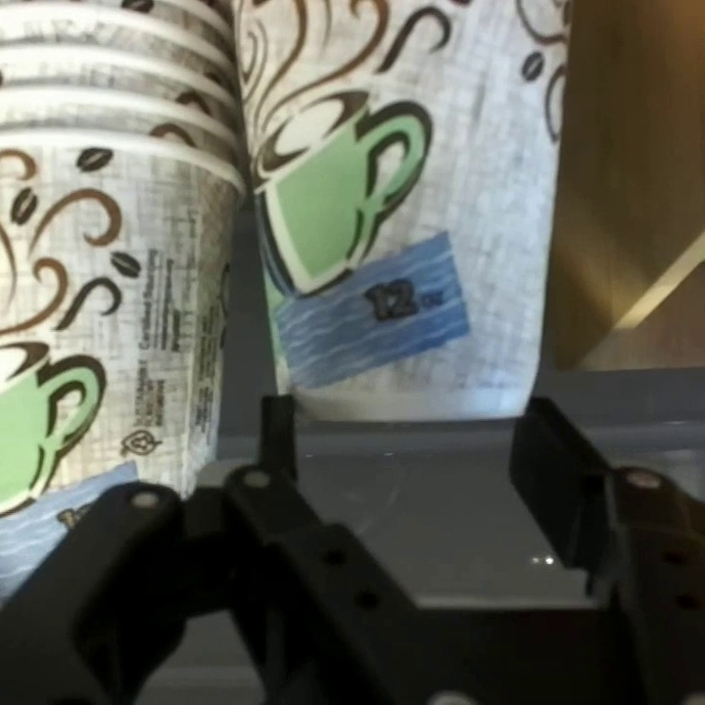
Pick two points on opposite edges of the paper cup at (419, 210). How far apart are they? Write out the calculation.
Physical span ≈ 5.6 cm
Edges: (257, 210), (551, 210)
Span in the image = 551 − 257 = 294 px
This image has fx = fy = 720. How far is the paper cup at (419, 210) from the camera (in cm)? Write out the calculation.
Depth = focal length × physical span / span in the image = 720 × 5.6 / 294 = 13.7 cm
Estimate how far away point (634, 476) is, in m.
0.125
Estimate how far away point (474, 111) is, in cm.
12.6
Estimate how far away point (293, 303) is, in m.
0.138
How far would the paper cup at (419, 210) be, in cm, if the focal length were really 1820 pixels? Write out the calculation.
Depth = focal length × physical span / span in the image = 1820 × 5.6 / 294 = 34.7 cm
